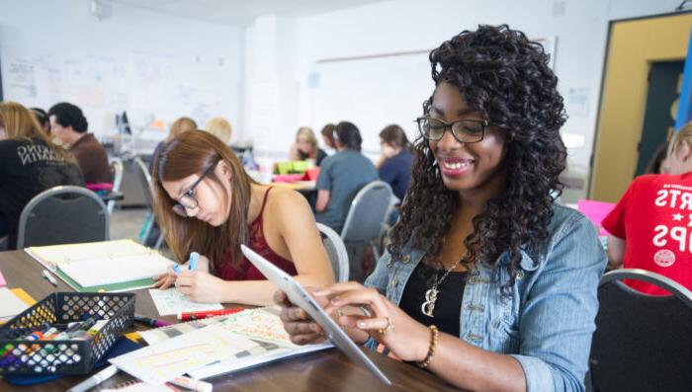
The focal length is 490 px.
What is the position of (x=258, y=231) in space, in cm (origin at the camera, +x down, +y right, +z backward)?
(11, -27, -150)

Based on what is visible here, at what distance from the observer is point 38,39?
587 cm

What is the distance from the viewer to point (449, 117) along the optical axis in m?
0.97

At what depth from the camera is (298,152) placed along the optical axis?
555 cm

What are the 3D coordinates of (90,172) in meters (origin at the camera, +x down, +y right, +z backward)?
(-0.18, -1.95, -3.71)

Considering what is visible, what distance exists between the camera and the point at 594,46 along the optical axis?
4.00 m

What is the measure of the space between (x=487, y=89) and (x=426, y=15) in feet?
15.6

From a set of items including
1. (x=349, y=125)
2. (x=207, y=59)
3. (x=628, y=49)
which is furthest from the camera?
(x=207, y=59)

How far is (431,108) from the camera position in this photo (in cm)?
103

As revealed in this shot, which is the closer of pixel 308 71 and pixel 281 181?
pixel 281 181

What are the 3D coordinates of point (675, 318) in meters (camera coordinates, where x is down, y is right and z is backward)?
(0.30, 0.80, -1.18)

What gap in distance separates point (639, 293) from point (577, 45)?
3.44 meters

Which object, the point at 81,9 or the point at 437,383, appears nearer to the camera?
the point at 437,383

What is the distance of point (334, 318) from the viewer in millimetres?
846

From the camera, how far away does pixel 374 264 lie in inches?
157

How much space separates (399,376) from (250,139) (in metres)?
6.91

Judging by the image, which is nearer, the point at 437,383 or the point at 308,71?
the point at 437,383

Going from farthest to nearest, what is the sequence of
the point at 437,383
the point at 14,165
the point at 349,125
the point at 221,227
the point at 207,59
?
the point at 207,59 → the point at 349,125 → the point at 14,165 → the point at 221,227 → the point at 437,383

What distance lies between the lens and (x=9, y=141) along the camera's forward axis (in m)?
2.45

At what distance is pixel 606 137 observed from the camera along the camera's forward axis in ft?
16.7

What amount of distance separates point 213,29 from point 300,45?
4.70ft

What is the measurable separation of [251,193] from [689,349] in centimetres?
124

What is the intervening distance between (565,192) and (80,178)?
3776 millimetres
